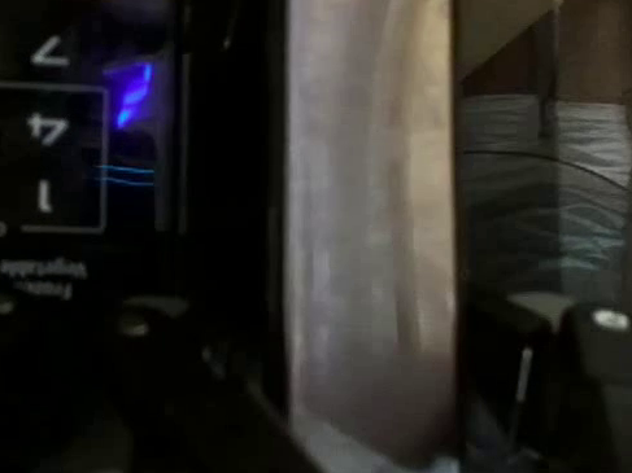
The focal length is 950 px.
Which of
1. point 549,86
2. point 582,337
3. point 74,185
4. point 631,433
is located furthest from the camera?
point 549,86

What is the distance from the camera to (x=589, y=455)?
10.9cm

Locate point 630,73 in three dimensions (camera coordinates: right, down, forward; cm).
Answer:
(6.3, -3.4, 20.9)

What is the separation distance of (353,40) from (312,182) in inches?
0.84

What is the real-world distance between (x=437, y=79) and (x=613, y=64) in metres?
0.08

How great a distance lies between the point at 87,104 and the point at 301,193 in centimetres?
5.0

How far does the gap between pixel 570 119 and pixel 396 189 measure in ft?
0.26

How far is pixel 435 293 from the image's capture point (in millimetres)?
137

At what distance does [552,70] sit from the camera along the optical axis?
7.96 inches

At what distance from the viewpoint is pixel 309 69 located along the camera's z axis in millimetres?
135

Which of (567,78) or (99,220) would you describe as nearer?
(99,220)

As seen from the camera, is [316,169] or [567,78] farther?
[567,78]

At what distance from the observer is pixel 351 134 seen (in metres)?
0.14

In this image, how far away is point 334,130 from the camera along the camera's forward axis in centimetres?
13.5

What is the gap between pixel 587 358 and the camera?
126 millimetres

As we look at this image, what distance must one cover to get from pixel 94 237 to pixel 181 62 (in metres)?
0.04

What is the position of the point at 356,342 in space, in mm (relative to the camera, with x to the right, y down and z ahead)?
(5, 14, 134)

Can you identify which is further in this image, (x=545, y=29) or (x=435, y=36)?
(x=545, y=29)

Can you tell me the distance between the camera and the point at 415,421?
135 mm

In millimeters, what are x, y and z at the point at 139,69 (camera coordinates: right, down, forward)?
(-31, -30, 165)

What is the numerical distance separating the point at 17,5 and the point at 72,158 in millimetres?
29

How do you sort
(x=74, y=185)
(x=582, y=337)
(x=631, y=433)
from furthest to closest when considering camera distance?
(x=74, y=185) → (x=582, y=337) → (x=631, y=433)

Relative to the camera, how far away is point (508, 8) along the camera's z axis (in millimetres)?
198
